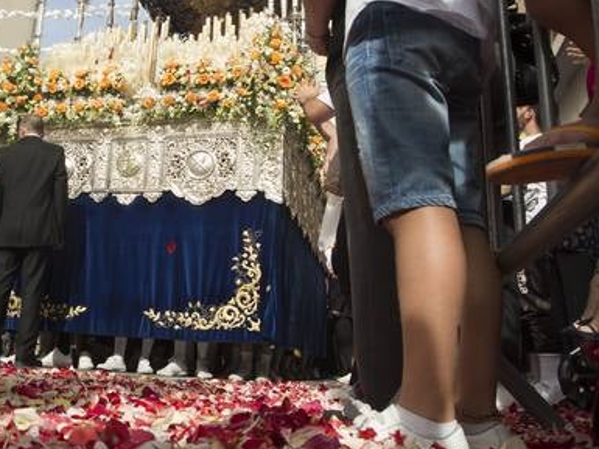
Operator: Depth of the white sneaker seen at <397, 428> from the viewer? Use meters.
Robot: Depth: 1.68 m.
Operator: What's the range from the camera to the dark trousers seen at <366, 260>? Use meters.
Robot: 2.15 m from the camera.
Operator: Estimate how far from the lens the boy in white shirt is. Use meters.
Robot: 1.80 m or so.
